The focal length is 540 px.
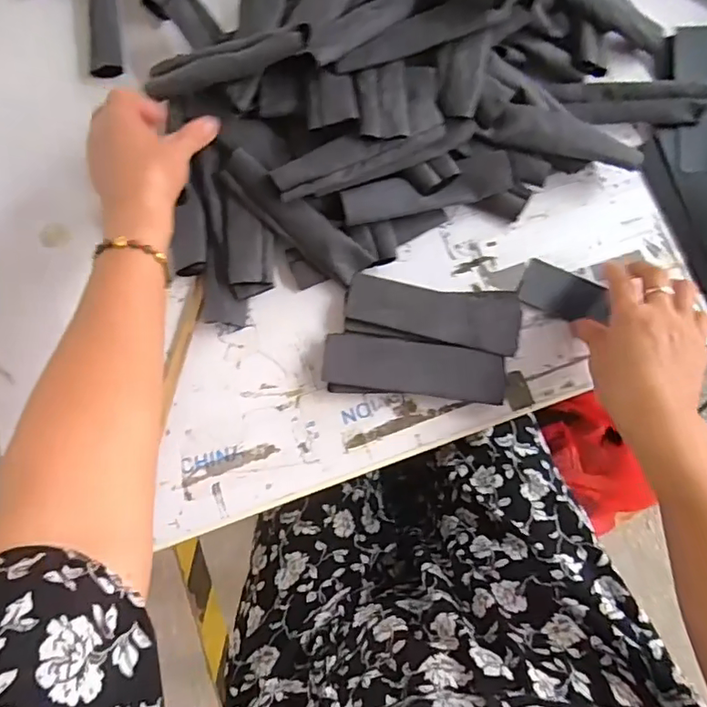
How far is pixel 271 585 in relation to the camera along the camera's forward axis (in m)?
0.52

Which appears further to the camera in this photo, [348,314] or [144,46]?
[144,46]

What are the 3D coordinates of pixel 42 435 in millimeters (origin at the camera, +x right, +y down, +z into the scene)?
(-164, 43, 282)

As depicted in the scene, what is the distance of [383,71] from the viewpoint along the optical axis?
0.46m

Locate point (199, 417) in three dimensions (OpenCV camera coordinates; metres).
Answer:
(-0.134, 0.056, 0.468)

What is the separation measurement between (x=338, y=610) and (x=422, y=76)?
1.520 feet

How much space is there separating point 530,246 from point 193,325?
31.6 centimetres

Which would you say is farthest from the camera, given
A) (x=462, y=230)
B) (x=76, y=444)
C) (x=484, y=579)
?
(x=462, y=230)

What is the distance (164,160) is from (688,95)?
0.46 metres

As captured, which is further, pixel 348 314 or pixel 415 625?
pixel 348 314

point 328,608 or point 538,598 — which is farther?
point 328,608

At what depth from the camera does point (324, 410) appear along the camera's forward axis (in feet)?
1.55

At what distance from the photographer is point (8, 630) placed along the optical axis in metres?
0.21

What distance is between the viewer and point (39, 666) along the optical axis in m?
0.20

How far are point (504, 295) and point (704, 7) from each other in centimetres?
38.2

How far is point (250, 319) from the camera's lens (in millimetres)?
484

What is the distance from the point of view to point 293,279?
1.618 ft

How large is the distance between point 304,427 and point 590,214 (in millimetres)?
331

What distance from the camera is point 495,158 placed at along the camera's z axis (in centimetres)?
47.5

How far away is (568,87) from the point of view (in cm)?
51.5

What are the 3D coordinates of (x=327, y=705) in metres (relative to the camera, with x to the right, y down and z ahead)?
(-0.017, 0.229, 0.356)

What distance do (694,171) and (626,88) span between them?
0.326 feet

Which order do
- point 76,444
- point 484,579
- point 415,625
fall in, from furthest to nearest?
point 484,579, point 415,625, point 76,444
